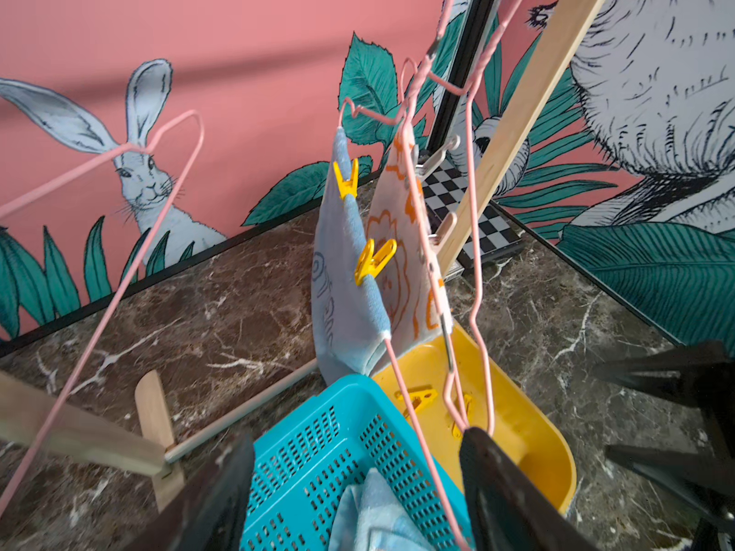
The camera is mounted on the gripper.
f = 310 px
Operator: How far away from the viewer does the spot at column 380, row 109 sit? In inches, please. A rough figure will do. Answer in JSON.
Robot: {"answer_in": 25}
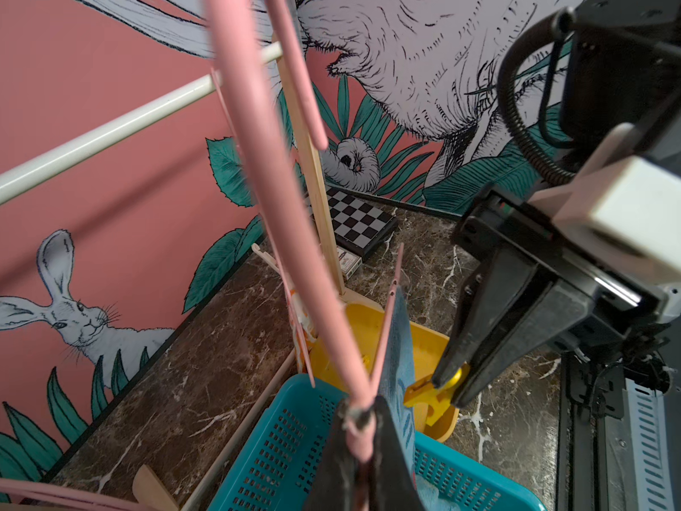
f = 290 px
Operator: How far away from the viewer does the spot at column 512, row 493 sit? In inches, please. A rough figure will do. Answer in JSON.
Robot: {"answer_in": 12}
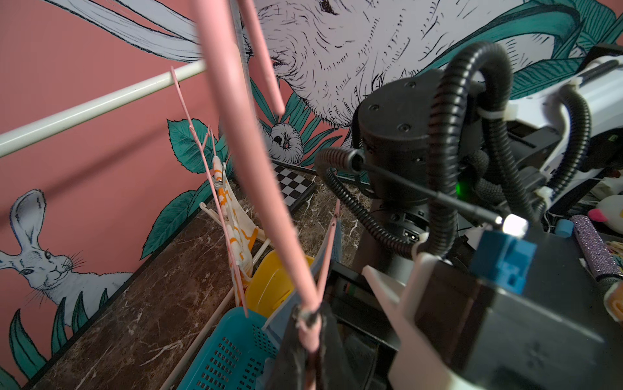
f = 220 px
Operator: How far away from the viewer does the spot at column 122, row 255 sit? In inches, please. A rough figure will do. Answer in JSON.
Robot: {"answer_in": 22}
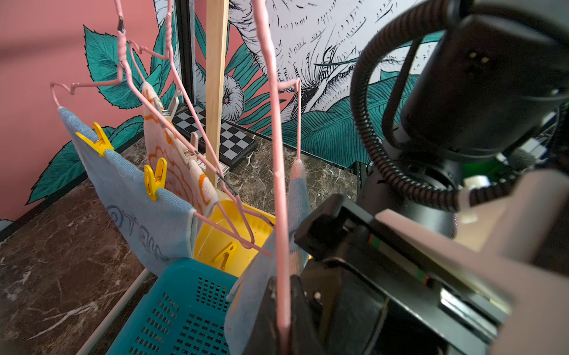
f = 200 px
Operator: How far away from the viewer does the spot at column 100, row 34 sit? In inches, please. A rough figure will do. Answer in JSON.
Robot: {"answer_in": 18}
